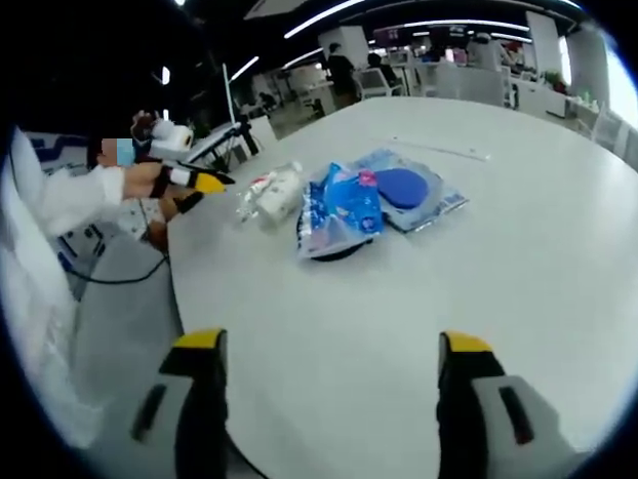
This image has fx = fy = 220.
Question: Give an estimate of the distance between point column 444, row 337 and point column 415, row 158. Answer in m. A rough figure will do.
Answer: 0.38

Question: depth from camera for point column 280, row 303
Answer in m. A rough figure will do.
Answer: 0.25

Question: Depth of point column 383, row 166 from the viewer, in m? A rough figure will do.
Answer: 0.36

